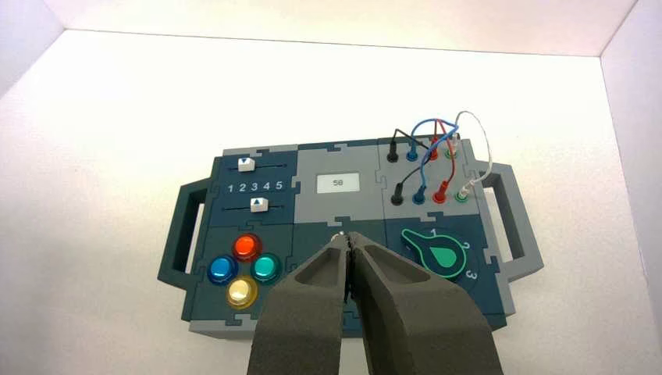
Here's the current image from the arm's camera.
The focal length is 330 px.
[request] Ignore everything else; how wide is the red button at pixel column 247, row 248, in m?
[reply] 0.030
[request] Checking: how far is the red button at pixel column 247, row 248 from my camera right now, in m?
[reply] 0.349
